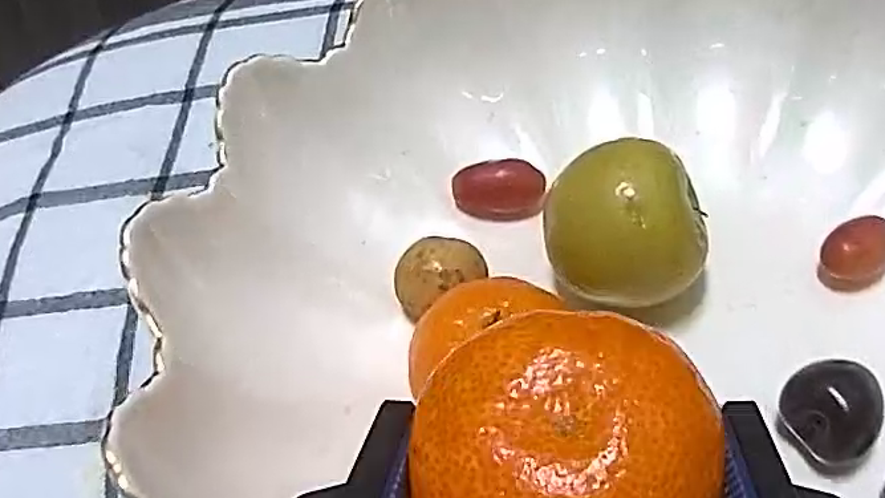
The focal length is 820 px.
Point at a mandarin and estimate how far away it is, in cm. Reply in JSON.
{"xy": [568, 460], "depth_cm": 9.5}
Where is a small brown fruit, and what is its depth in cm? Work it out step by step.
Pixel: (438, 272)
Edge pixels: (396, 295), (471, 246)
Apparent size = sqrt((471 - 396)^2 + (295 - 246)^2) = 90 px
Actual size ≈ 2.6 cm
Depth = focal length * actual size / apparent size = 820 * 2.6 / 90 = 23.7 cm
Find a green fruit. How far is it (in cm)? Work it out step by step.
Pixel: (625, 219)
Edge pixels: (595, 146), (650, 310)
Apparent size = sqrt((650 - 595)^2 + (310 - 146)^2) = 173 px
Actual size ≈ 4.8 cm
Depth = focal length * actual size / apparent size = 820 * 4.8 / 173 = 22.8 cm
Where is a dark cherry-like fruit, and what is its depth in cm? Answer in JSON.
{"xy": [827, 399], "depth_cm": 19.7}
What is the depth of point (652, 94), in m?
0.287
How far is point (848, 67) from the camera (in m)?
0.272
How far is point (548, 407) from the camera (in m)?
0.099
